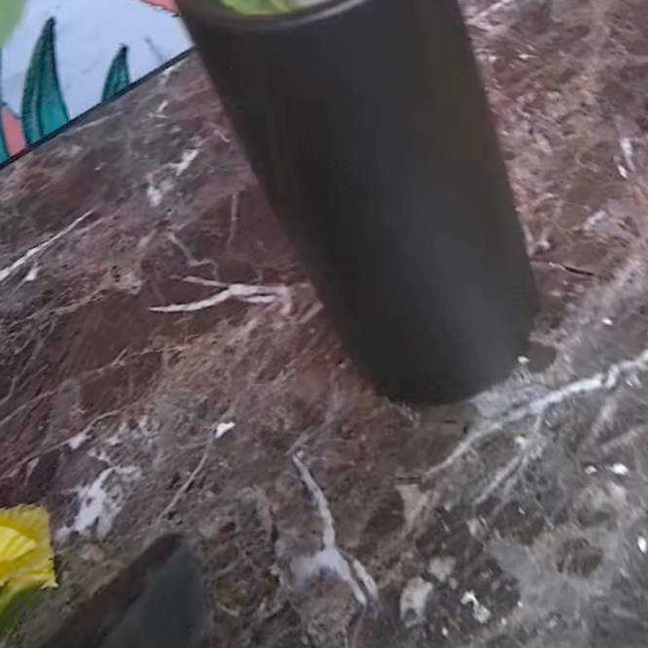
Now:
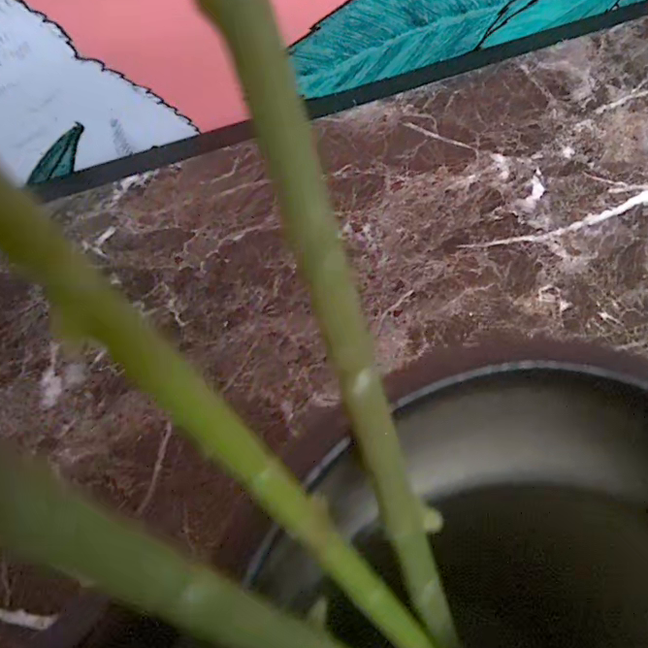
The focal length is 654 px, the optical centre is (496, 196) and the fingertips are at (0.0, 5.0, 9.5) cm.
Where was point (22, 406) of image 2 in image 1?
[140, 209]
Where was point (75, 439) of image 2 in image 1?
[177, 218]
